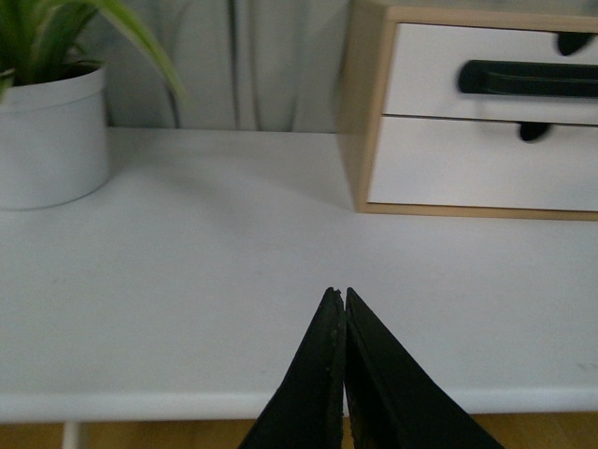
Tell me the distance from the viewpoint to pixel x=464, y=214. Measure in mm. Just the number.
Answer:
427
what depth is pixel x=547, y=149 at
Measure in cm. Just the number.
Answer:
37.8
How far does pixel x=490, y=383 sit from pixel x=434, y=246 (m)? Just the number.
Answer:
0.155
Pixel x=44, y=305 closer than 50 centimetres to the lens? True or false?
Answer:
true
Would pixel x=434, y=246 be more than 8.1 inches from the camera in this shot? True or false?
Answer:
true
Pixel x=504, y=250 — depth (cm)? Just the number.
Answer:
38.0
